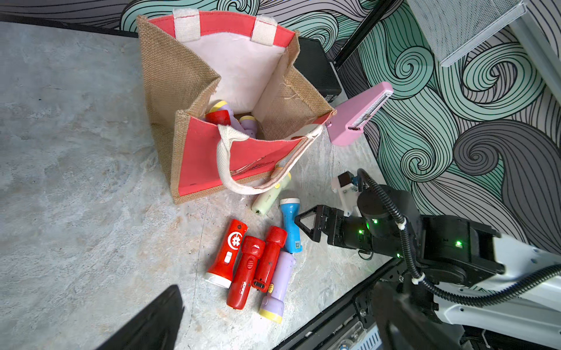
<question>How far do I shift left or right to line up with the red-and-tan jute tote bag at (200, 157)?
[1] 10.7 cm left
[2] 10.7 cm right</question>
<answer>1</answer>
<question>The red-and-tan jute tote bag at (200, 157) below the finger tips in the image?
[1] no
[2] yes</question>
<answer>1</answer>
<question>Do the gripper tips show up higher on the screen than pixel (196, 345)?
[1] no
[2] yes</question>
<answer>2</answer>
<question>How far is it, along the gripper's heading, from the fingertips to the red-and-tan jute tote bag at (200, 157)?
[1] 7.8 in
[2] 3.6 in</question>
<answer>1</answer>
